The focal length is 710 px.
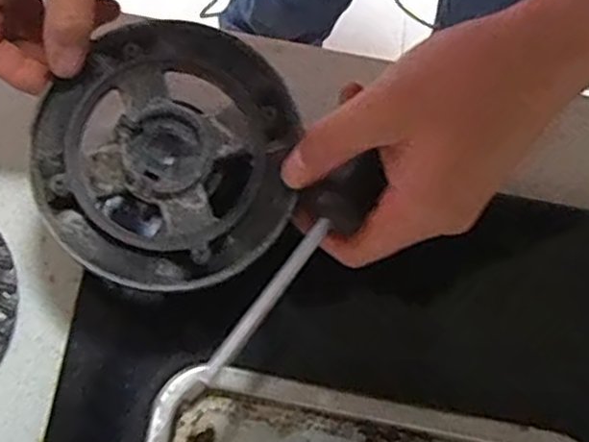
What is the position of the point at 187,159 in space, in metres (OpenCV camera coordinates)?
(-0.049, -0.028, 0.317)

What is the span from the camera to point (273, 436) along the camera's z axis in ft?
1.177

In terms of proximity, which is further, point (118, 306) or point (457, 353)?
point (457, 353)

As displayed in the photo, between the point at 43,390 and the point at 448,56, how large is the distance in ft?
0.807

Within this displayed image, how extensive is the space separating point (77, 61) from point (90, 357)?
14.8 centimetres

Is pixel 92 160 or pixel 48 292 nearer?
pixel 92 160

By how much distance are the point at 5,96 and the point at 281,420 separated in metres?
0.233

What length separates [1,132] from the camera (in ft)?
1.237

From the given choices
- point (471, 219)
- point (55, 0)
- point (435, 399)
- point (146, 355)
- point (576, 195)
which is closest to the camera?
point (55, 0)

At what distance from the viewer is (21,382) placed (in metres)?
0.345

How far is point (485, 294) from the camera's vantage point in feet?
1.882

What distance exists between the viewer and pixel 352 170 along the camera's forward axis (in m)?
0.308

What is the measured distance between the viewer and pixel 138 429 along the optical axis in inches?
13.42

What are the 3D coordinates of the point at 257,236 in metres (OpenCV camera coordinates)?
(-0.017, 0.007, 0.322)

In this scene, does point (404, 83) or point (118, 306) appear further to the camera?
point (118, 306)

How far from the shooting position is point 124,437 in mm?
339

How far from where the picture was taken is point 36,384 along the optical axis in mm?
346

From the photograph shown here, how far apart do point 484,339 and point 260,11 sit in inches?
15.29

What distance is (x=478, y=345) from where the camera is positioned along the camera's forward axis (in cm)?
55.6

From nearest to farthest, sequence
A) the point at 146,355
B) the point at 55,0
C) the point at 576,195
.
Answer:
the point at 55,0 < the point at 146,355 < the point at 576,195

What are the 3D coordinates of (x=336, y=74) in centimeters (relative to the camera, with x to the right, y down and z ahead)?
(2.4, -8.6, 42.1)

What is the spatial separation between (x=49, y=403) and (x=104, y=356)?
0.118 ft

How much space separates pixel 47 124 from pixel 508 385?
0.381 meters
